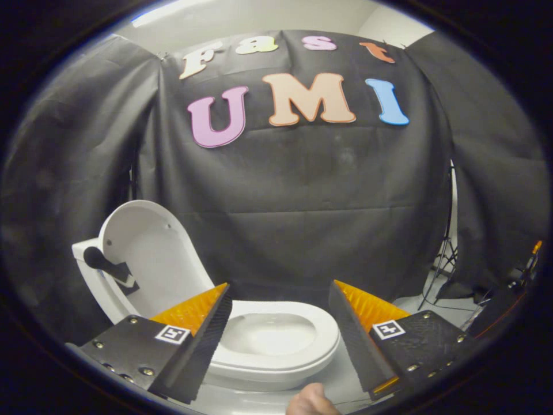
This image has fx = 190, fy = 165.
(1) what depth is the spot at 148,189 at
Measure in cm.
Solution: 74.4 centimeters
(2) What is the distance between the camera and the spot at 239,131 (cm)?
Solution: 76.6 centimeters
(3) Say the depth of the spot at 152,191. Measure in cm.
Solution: 75.8 centimeters
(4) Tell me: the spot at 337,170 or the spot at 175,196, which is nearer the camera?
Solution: The spot at 337,170
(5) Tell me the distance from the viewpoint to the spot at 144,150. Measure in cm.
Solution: 73.9 centimeters
